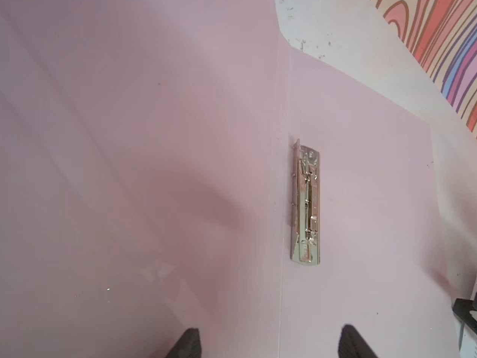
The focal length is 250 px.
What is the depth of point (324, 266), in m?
0.210
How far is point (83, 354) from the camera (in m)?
0.121
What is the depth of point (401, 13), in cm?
42.0
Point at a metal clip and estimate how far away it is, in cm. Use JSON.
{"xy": [305, 213], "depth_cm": 20.7}
